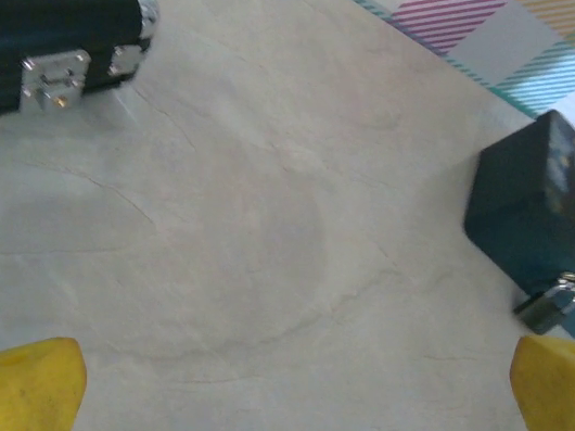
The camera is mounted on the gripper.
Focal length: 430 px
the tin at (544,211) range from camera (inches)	12.3
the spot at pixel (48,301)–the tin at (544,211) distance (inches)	12.8
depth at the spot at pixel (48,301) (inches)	7.3
